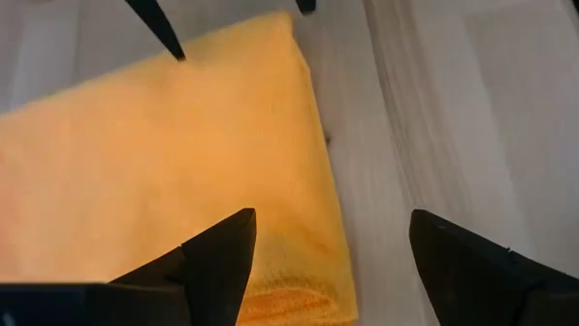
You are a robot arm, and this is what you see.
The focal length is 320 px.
gripper-frame vertical shift to the cloth seen at x=167, y=161 - up by 0.8 cm
tool tip to the cloth seen at x=167, y=161 along axis - 5.1 cm
the cloth seen at x=167, y=161 sideways distance from gripper - left by 7.9 cm
